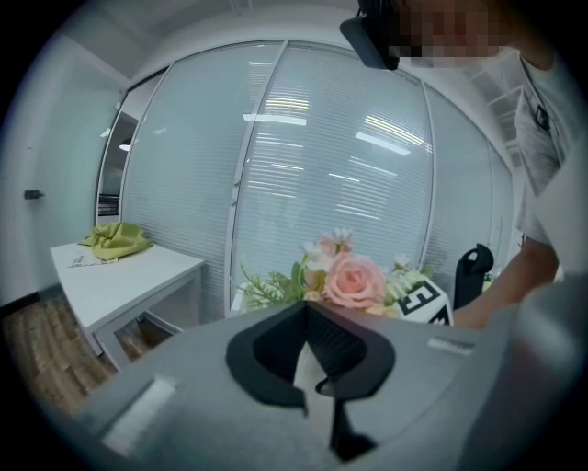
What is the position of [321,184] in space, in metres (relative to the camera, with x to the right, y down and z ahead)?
(0.114, -0.248, 0.663)

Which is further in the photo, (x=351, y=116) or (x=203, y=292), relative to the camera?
(x=203, y=292)

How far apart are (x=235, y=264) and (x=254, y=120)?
2.580 feet

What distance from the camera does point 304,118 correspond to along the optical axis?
612mm

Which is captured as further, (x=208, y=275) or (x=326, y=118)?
(x=208, y=275)

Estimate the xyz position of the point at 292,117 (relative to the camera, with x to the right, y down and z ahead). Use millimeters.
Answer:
(-30, -626, 611)

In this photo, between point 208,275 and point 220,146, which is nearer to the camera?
point 220,146

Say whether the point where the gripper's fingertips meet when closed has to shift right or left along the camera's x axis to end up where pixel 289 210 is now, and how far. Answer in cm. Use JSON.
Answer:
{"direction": "left", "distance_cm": 4.9}

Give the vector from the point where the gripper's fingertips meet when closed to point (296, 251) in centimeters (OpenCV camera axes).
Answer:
(-1.8, 3.7, 59.4)

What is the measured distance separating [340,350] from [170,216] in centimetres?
98.6

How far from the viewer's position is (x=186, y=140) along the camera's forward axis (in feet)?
1.95

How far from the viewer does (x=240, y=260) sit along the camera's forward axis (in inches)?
27.63

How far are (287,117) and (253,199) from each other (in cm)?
48.4

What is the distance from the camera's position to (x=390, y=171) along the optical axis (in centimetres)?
65.2

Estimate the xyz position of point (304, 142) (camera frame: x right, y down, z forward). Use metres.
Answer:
(0.032, -0.471, 0.632)

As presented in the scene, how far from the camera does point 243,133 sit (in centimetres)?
60.6

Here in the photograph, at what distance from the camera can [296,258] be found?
708 mm

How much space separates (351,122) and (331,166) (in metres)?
0.30

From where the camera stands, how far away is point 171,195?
62.9cm

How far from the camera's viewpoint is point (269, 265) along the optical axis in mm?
710

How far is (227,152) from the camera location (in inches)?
24.30

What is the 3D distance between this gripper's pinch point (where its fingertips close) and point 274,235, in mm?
597

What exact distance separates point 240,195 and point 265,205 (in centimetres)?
13.9

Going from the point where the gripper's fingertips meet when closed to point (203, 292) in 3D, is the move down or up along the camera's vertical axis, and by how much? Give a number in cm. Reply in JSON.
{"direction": "down", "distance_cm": 30.4}

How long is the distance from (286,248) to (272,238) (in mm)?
87
